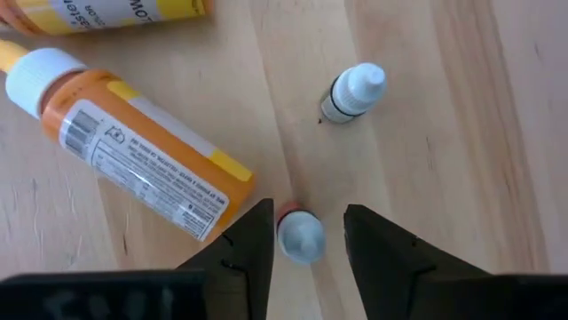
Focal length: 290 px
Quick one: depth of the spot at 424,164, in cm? 14.6 centimetres.
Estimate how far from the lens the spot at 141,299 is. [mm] 36 millimetres.
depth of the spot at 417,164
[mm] 145 millimetres.
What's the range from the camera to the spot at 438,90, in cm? 14.6 centimetres.
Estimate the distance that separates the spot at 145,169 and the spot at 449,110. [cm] 14.4 centimetres.
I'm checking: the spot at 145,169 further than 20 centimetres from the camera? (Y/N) N.
